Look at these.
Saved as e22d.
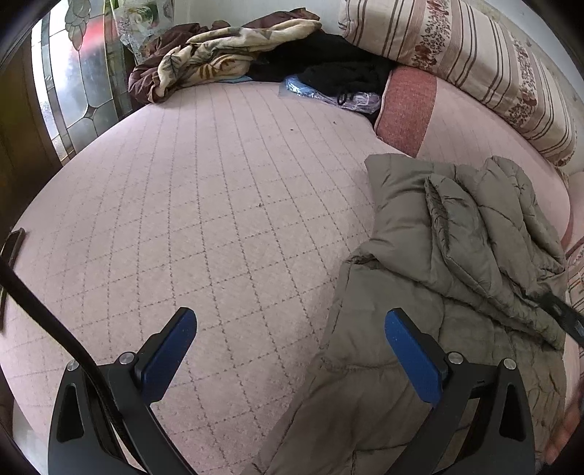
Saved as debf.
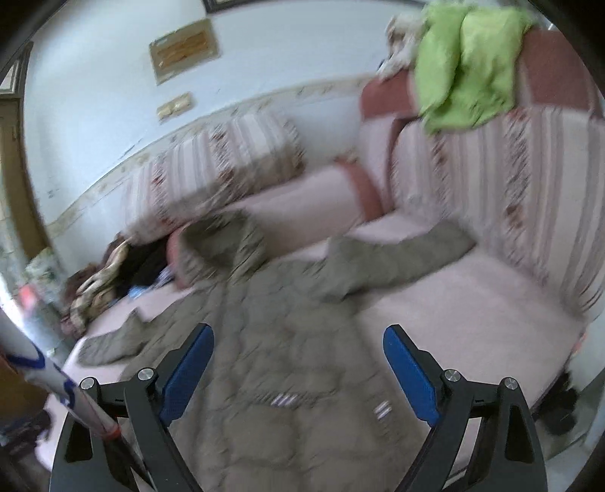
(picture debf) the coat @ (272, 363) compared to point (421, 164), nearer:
The coat @ (272, 363)
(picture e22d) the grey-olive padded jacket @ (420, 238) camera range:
18.1 centimeters
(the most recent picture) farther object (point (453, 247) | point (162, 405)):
Point (453, 247)
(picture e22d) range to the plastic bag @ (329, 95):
43.9 centimeters
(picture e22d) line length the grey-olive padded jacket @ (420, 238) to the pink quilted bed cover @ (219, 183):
22.9 centimeters
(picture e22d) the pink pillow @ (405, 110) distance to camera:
38.7 centimeters
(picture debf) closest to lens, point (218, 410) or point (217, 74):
Point (218, 410)
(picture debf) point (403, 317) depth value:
37.4 centimeters
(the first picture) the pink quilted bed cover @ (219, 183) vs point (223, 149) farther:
Point (223, 149)
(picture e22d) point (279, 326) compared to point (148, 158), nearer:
Point (279, 326)
